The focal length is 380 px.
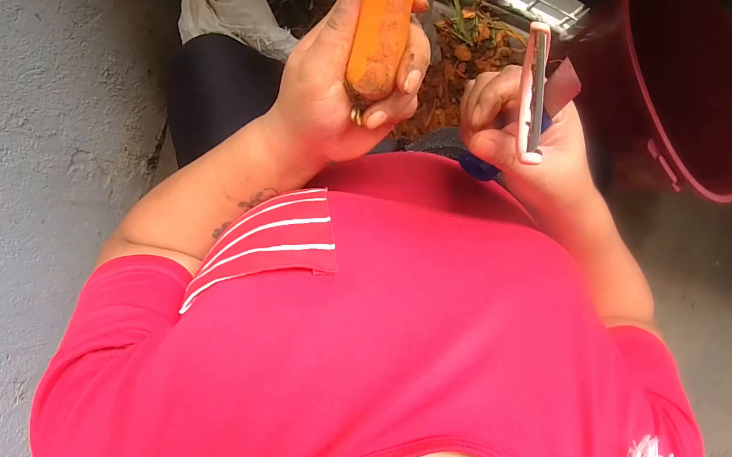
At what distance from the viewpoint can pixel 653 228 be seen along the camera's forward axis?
40.54 inches

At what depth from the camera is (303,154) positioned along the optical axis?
0.249 m

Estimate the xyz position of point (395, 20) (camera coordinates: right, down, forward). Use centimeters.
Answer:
(1.6, -10.6, 17.5)

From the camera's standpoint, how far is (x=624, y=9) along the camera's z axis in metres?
0.379

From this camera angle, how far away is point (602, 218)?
0.263 metres

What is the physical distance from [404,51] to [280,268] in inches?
5.49

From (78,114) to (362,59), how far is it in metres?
0.613

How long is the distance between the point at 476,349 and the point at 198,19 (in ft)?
2.039

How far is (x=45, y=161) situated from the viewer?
45.4 centimetres

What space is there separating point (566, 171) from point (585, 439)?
0.538 feet

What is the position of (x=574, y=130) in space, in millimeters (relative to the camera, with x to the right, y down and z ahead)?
(139, -62, 218)

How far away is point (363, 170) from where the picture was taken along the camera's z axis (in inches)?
13.15

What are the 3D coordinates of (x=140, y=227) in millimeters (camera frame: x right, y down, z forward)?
(-196, 1, 290)

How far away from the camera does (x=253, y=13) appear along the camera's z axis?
1.657 feet

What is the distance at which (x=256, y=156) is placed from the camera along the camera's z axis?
0.252 meters

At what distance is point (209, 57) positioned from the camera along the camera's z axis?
464 mm
